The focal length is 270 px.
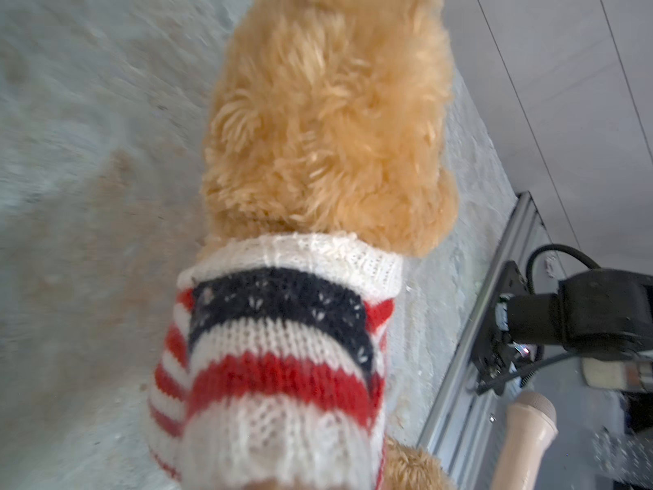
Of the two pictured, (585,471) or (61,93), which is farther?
(585,471)

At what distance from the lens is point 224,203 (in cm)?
8.3

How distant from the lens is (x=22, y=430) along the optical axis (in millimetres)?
117

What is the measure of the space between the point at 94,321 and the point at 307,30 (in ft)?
0.539

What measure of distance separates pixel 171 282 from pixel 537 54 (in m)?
0.649

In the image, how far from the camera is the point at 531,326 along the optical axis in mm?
359

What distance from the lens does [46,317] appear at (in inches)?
5.14

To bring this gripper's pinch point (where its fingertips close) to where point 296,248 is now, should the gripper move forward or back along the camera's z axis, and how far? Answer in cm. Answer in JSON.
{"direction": "back", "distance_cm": 1.9}

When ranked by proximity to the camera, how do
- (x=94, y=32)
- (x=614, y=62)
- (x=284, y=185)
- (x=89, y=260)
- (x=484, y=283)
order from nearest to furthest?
(x=284, y=185) < (x=89, y=260) < (x=94, y=32) < (x=484, y=283) < (x=614, y=62)

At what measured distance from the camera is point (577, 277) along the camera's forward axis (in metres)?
0.329

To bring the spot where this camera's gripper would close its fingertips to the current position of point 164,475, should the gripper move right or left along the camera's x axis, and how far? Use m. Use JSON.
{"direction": "left", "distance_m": 0.087}

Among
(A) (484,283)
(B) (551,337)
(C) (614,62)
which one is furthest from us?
(C) (614,62)

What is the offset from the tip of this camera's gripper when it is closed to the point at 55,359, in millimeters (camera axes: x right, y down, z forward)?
(-132, -3, 38)

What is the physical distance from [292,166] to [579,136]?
2.164 feet

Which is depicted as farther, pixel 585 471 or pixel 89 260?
pixel 585 471

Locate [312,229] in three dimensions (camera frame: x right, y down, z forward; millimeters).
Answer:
(-4, -4, 79)

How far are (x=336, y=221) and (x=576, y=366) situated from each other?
73.6cm

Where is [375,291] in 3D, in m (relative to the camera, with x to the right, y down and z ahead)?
(0.014, 0.013, 0.081)

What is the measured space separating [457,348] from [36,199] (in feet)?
1.336

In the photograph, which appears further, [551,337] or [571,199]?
[571,199]

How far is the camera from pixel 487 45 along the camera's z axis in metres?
0.526

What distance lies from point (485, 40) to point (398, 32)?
59.0 centimetres

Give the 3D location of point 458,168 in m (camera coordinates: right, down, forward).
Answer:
(0.205, -0.109, 0.438)

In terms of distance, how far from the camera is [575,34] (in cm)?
46.3

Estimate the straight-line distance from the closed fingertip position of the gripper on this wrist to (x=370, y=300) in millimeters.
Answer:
46

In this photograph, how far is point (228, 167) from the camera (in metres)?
0.084

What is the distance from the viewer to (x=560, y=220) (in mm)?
602
